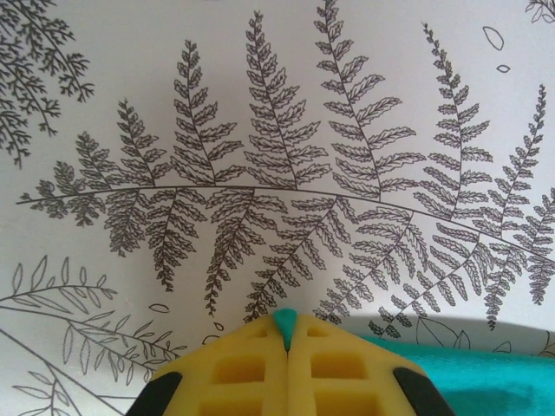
the surface at (154, 45) depth: 79 millimeters
depth reading for the surface at (226, 26): 81 millimeters
the surface at (131, 81) / the surface at (392, 113) distance: 68 millimeters
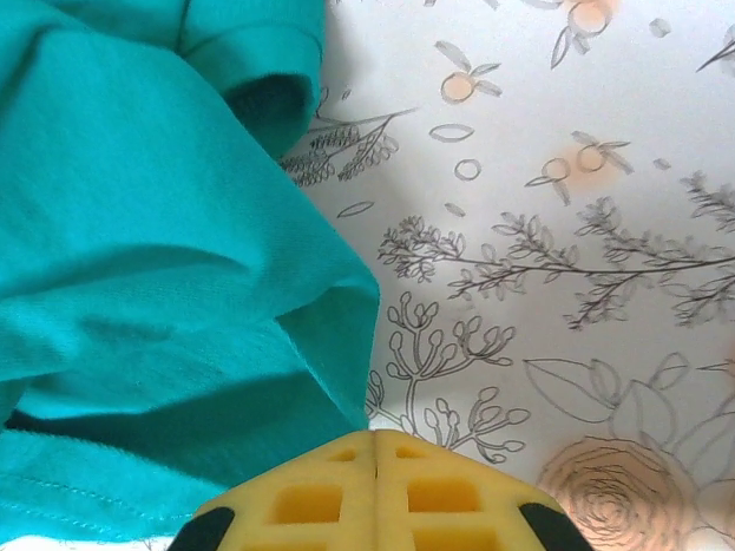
the surface at (413, 185) depth: 129 millimeters
depth reading for the surface at (493, 118): 124 millimeters
the surface at (150, 21) / the surface at (115, 156) distance: 53 millimeters
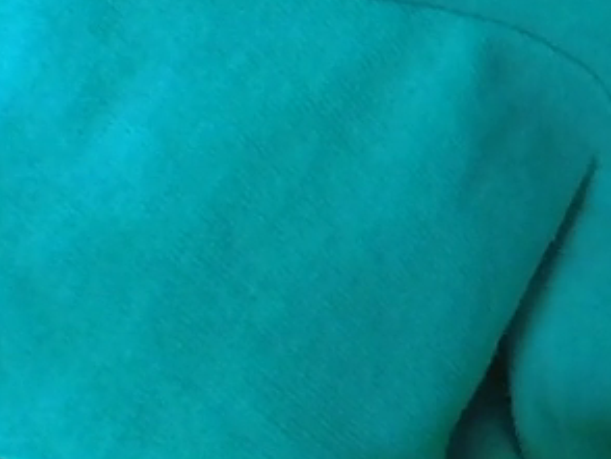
the surface at (21, 121) depth: 98 millimeters
depth reading for the surface at (285, 59): 95 millimeters
the surface at (269, 156) / the surface at (269, 173) distance: 2 millimeters
